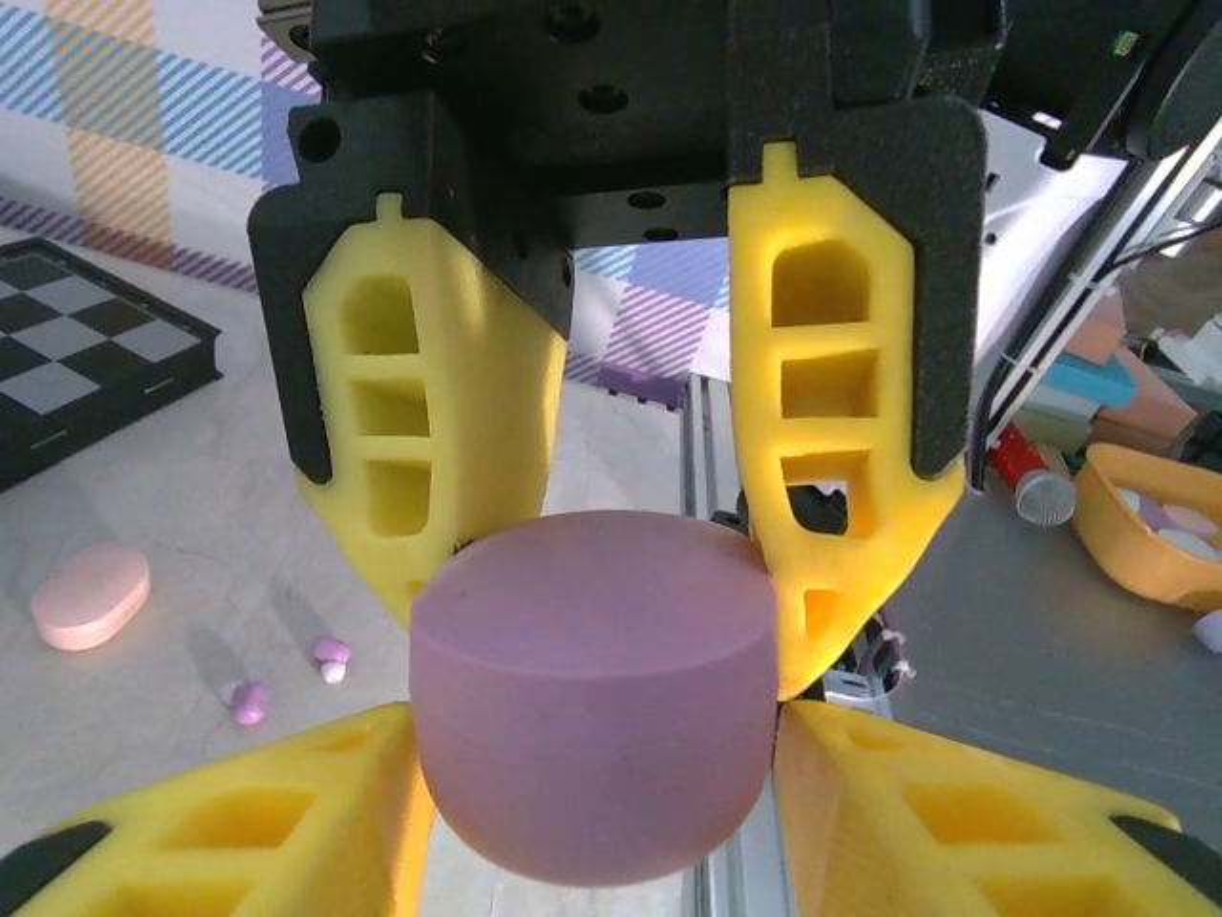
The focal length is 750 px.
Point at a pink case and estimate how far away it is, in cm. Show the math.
Location: (96, 593)
Opposite edges: (63, 567), (121, 625)
Apparent size = sqrt((121 - 63)^2 + (625 - 567)^2) = 82 px
Physical size ≈ 4.3 cm
Depth = focal length * physical size / apparent size = 750 * 4.3 / 82 = 39.3 cm
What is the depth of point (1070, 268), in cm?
64.6
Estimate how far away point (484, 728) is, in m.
0.073
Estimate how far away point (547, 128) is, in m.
0.108
